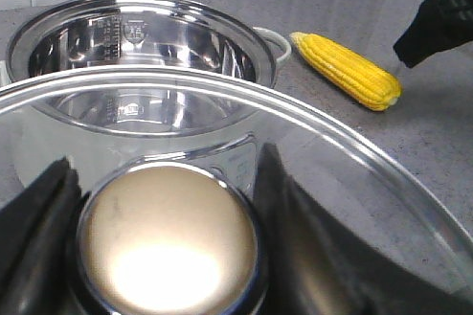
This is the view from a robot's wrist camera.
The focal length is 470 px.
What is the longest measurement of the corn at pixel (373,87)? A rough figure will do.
About 18 centimeters.

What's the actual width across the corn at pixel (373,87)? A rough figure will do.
5 centimeters, roughly.

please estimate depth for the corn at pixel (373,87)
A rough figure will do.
Roughly 58 centimeters from the viewpoint.

